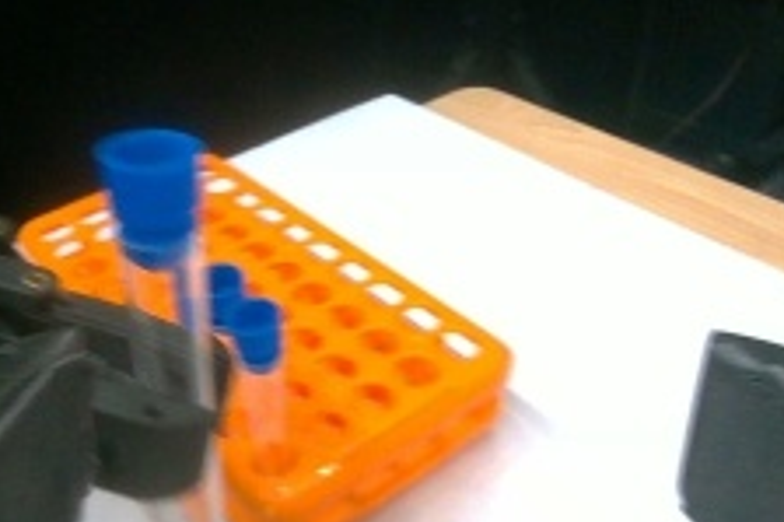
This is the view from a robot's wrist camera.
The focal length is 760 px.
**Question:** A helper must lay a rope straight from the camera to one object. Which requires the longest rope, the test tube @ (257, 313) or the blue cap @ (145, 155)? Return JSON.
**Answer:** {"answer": "the test tube"}

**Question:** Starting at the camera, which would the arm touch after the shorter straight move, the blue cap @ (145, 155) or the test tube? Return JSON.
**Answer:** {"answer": "the blue cap"}

